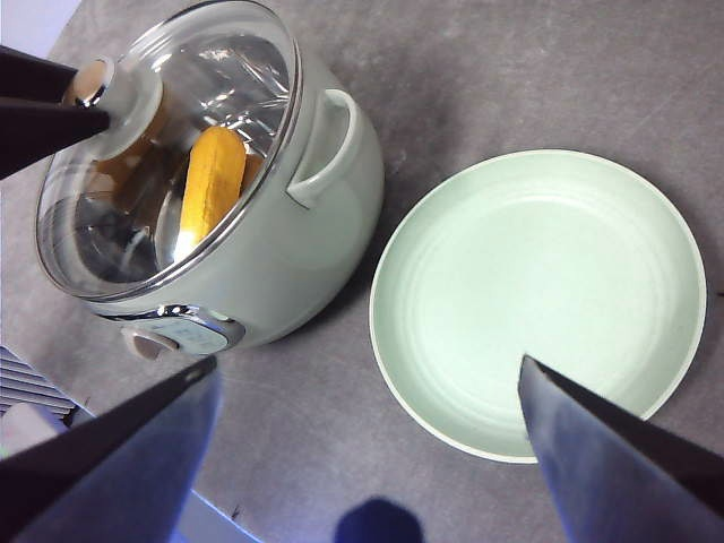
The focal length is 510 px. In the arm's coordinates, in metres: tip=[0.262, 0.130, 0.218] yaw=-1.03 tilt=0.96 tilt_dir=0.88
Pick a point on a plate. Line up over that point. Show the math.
Plate: at (533, 294)
Spot straight below the gripper: (507, 467)
Gap right in the picture ≈ 0.027 m
Gap up in the picture ≈ 0.106 m
Picture right, in the arm's axes = (cos(yaw), sin(yaw)) = (cos(-1.03), sin(-1.03)) = (0.515, -0.857)
Picture up, in the arm's axes = (-sin(yaw), cos(yaw)) = (0.857, 0.515)
Move = gap right · picture right + gap up · picture up = 0.027 · (0.515, -0.857) + 0.106 · (0.857, 0.515) = (0.105, 0.031) m
Target = tip + move = (0.262, 0.130) + (0.105, 0.031) = (0.367, 0.161) m
Length of the move = √(0.105² + 0.031²) = 0.109 m
Lined up already (within 0.02 m)? 0.109 ≥ 0.02, so no
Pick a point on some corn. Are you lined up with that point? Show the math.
Corn: at (212, 181)
Spot straight below the gripper: (507, 467)
Gap right in the picture ≈ -0.192 m
Gap up in the picture ≈ 0.212 m
Picture right, in the arm's axes = (cos(yaw), sin(yaw)) = (cos(-1.03), sin(-1.03)) = (0.515, -0.857)
Picture up, in the arm's axes = (-sin(yaw), cos(yaw)) = (0.857, 0.515)
Move = gap right · picture right + gap up · picture up = -0.192 · (0.515, -0.857) + 0.212 · (0.857, 0.515) = (0.083, 0.274) m
Target = tip + move = (0.262, 0.130) + (0.083, 0.274) = (0.345, 0.404) m
Length of the move = √(0.083² + 0.274²) = 0.286 m
Lined up (within 0.02 m)? 0.286 ≥ 0.02, so no
